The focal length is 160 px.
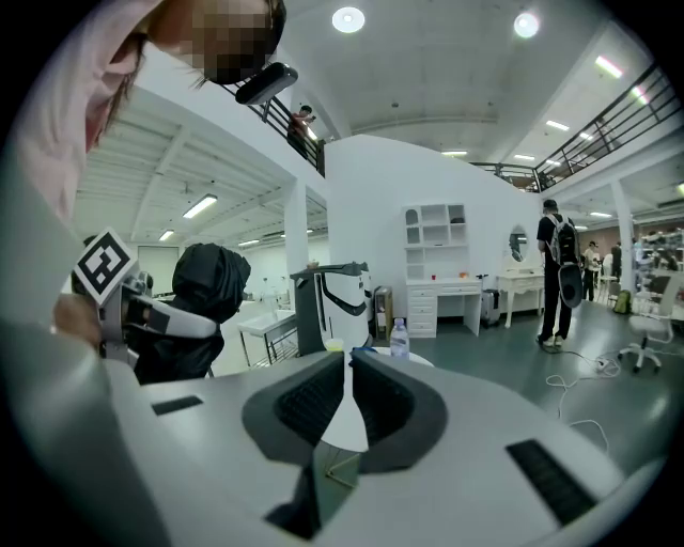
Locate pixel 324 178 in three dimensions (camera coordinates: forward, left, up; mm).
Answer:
(2899, 463, 1821)

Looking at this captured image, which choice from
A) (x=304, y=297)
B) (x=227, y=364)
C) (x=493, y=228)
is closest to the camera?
(x=304, y=297)

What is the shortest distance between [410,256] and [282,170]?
2205 mm

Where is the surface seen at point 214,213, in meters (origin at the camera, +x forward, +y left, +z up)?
(3.017, 3.109, 1.368)

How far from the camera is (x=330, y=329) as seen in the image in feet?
4.805

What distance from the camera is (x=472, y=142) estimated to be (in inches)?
181.43

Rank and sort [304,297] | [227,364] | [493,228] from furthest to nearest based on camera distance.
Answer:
[493,228] → [227,364] → [304,297]

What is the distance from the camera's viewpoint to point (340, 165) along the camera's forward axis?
281.6 cm

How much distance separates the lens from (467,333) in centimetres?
189.4

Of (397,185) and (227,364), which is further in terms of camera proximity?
(397,185)

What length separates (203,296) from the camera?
0.150m

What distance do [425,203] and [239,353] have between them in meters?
3.848

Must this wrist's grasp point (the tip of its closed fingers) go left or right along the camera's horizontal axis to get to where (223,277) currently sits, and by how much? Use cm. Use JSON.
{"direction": "left", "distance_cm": 14.6}

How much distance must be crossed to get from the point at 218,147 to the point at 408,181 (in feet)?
9.196

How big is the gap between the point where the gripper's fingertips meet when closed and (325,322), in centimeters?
145.0

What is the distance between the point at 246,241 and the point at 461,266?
237.44 inches

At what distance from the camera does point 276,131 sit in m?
1.675

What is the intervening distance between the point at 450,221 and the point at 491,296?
1263mm

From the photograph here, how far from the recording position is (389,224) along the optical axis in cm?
259.4

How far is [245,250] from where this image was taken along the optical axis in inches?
231.01

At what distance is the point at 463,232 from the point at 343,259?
2.035 metres

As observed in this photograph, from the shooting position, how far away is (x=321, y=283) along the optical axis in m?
1.491

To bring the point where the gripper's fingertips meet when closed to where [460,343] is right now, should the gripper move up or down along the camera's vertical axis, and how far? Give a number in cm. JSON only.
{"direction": "down", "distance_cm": 85.1}

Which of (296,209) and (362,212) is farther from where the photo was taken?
(362,212)

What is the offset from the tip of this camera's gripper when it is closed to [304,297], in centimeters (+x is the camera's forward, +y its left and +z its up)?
(144.6, 42.6, -20.0)

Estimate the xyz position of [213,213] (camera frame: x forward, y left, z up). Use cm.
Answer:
(301.2, 314.0, 137.1)
